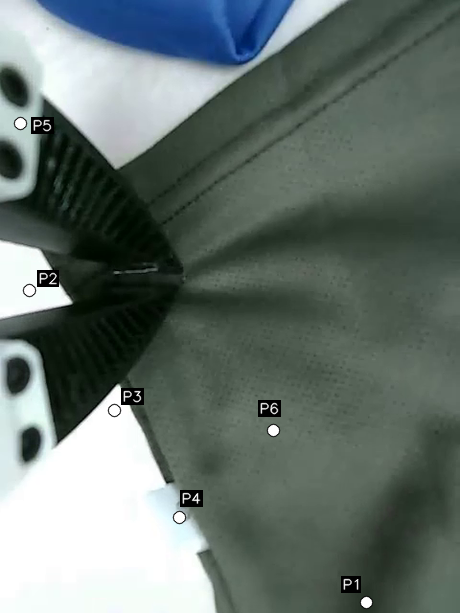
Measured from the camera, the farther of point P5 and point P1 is point P1.
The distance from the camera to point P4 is 12.1 centimetres.
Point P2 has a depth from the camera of 13.9 centimetres.
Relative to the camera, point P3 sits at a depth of 12.9 centimetres.
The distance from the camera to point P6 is 11.5 centimetres.
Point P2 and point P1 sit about 13.1 centimetres from each other.
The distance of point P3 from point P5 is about 8.4 centimetres.
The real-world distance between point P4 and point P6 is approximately 3.7 centimetres.
